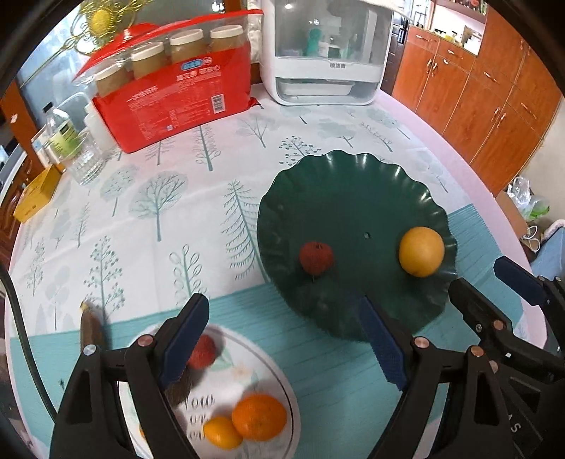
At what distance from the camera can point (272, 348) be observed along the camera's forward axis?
183mm

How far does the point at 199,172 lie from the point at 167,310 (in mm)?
196

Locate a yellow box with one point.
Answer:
(35, 194)

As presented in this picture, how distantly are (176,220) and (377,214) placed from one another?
0.816ft

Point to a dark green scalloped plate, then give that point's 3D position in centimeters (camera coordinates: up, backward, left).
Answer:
(353, 198), at (5.1, -25.6, -9.0)

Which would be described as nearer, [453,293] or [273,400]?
[453,293]

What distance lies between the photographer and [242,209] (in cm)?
25.7

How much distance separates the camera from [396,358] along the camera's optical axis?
65 mm

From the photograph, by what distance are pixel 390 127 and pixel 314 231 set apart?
12.56 inches

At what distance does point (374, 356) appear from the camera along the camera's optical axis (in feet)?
0.578

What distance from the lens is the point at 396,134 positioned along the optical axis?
352 millimetres

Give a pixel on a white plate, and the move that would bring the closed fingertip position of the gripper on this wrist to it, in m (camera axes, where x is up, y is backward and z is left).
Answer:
[261,357], offset (-0.074, -0.048, 0.018)

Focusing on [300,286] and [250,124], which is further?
[250,124]

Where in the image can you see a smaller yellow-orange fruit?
(222,433)

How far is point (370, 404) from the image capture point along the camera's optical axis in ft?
0.497

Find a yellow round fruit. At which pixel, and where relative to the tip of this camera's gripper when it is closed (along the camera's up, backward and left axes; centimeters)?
(421, 251), offset (2.3, -5.1, -13.8)

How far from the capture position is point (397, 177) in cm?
26.1

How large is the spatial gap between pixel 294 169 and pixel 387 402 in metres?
0.283

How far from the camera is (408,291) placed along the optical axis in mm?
200

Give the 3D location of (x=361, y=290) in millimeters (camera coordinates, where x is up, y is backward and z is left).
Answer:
(-51, -202, -80)

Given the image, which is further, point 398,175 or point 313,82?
point 313,82

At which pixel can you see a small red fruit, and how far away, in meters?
(316, 257), 0.195 meters

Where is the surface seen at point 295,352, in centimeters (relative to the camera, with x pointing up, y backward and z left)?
(-10.4, -18.1, -1.3)
